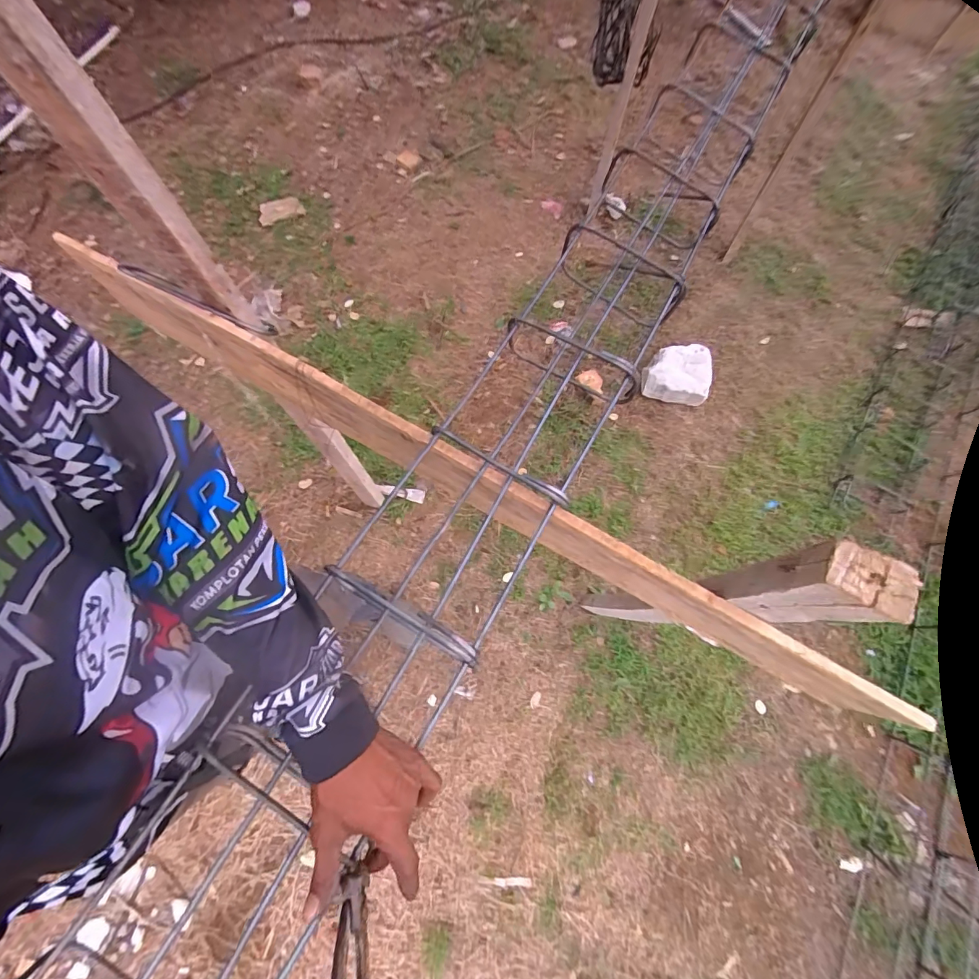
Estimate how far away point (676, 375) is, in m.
1.46
